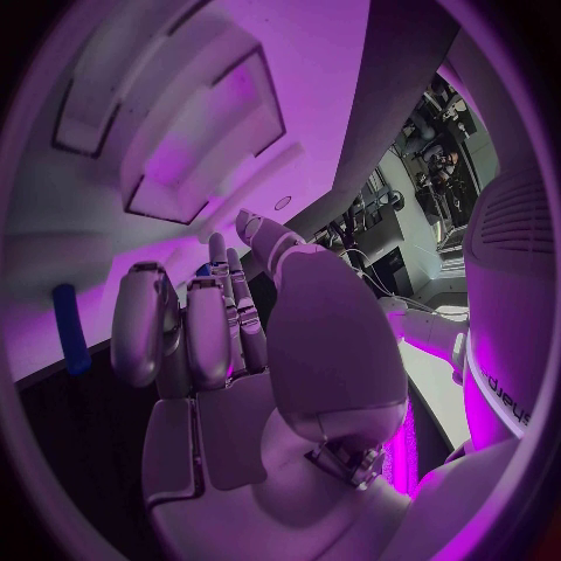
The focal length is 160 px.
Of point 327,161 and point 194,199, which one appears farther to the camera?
point 327,161

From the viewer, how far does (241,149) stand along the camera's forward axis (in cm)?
6.0

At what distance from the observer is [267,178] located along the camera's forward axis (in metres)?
0.111

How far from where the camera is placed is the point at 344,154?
0.160 m

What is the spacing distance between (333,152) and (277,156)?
77mm

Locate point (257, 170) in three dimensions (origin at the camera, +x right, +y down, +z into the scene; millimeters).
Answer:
(-14, -65, 105)

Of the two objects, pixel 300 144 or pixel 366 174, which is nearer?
pixel 300 144

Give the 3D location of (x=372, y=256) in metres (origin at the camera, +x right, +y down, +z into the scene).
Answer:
(0.917, -0.182, 1.334)

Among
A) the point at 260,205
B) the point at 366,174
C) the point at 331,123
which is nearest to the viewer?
the point at 331,123

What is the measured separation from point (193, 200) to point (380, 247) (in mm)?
1639

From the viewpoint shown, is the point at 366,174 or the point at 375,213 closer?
the point at 366,174

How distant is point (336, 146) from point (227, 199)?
114 millimetres

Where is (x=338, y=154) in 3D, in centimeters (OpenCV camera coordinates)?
(6.9, -11.2, 14.6)

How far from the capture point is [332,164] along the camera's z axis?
0.529 ft

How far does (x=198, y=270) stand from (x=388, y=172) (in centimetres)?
322.4

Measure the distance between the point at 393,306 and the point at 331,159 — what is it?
41.4cm

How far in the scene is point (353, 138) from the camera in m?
0.135

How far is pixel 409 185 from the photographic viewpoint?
6.753 ft

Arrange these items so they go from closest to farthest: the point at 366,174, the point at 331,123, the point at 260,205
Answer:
1. the point at 331,123
2. the point at 260,205
3. the point at 366,174

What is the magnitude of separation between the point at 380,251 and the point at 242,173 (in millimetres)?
1620

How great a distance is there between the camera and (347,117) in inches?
3.72

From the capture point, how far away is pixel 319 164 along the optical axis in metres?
0.147

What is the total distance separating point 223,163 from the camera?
63mm
